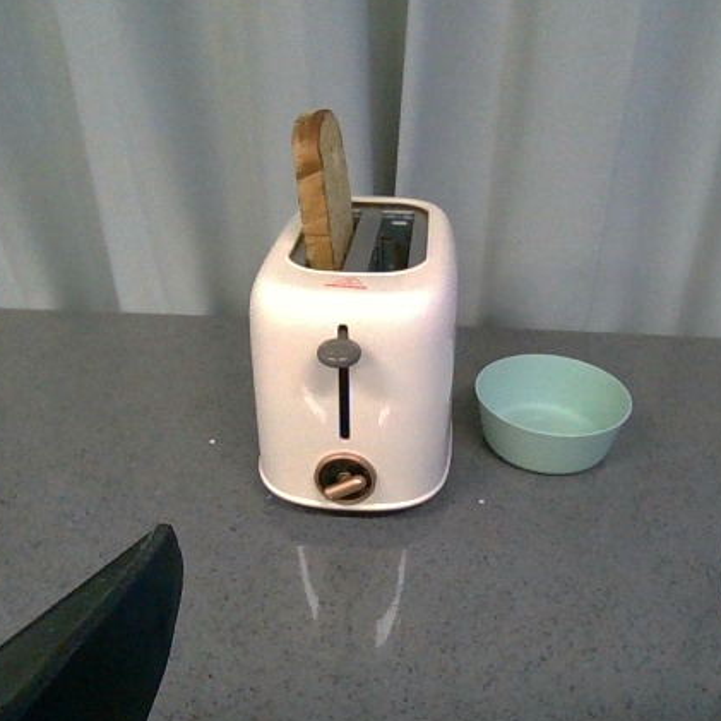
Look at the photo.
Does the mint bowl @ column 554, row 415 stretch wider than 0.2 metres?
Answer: No.
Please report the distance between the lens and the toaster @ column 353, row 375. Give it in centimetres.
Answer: 39 centimetres.
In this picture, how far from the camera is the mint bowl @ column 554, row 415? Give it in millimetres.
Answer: 578 millimetres.
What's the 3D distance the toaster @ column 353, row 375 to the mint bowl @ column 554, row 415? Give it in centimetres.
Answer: 24 centimetres.
